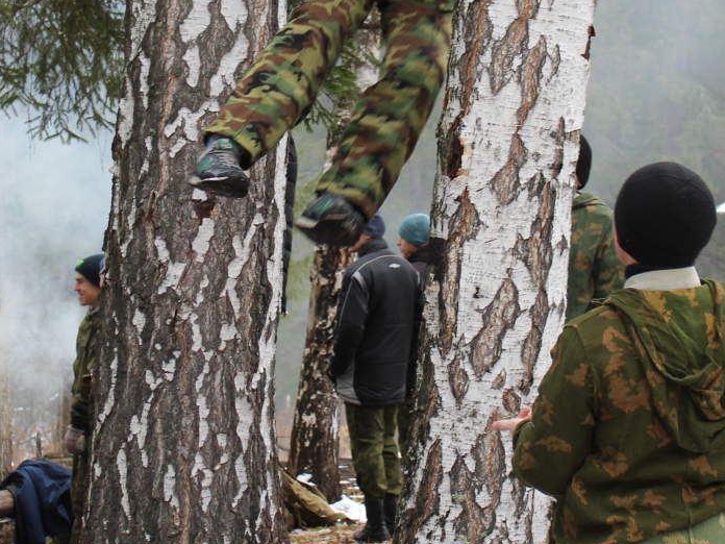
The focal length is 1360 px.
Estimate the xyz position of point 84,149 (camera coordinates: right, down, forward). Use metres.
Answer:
(-6.26, -2.76, 30.52)

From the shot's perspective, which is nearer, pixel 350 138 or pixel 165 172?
pixel 350 138

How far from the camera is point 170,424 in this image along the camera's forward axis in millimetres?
4730

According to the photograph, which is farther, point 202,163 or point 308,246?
point 308,246

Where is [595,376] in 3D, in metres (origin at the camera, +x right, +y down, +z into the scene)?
(0.50, 0.22, 2.99)

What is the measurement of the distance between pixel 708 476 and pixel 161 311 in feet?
7.38

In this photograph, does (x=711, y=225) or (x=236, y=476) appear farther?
(x=236, y=476)

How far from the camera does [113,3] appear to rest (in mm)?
7641

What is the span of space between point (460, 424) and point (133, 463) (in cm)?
136

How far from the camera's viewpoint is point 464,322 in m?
3.94

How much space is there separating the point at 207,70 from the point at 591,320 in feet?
7.26

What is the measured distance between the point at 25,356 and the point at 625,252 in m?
23.5

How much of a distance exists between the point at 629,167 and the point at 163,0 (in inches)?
1189

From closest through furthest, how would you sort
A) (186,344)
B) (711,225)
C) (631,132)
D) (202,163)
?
(711,225) → (202,163) → (186,344) → (631,132)

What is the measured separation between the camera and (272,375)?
5.05 meters

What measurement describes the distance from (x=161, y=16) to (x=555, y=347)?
2.29 meters

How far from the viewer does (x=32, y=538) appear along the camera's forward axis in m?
9.79

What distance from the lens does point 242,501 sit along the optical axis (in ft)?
15.9

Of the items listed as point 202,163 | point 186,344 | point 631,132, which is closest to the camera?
point 202,163

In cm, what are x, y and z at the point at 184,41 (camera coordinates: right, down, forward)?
(-63, -82, 480)

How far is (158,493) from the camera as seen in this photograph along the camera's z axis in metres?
4.73

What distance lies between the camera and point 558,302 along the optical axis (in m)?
4.03

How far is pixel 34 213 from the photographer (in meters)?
27.7
